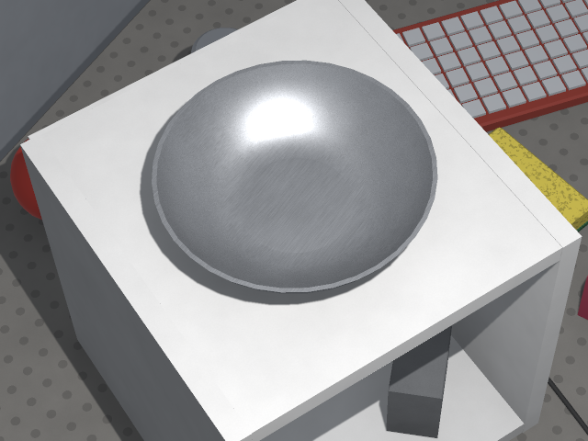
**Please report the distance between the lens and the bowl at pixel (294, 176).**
0.99 metres

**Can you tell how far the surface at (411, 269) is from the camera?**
0.95 metres

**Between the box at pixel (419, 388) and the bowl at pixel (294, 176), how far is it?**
0.21 metres

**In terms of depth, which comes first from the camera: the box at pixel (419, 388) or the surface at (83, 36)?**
the box at pixel (419, 388)

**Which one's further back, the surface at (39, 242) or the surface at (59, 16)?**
the surface at (59, 16)

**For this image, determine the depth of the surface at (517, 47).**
1.37 metres

